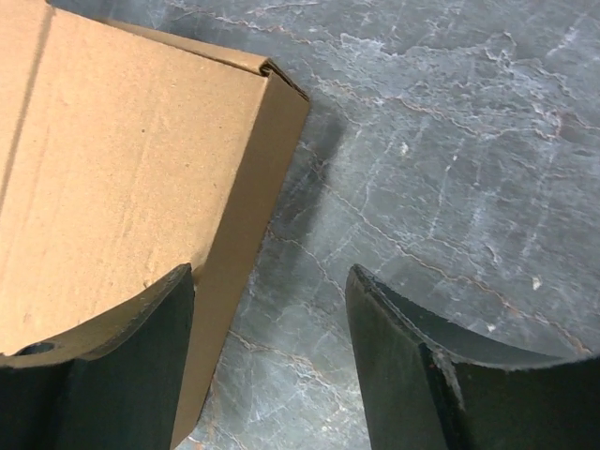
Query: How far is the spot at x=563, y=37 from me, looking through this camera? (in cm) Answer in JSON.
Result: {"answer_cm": 15.7}
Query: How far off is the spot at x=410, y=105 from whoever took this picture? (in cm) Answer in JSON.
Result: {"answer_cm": 17.5}
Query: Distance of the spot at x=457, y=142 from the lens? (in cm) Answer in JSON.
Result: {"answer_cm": 16.9}
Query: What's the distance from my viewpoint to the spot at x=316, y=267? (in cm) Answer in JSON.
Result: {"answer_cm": 19.0}
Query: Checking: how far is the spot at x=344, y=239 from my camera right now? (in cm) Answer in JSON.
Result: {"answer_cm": 18.5}
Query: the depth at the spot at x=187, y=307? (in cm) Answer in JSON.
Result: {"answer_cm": 13.2}
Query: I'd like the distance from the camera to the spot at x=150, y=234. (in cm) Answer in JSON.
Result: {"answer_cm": 15.2}
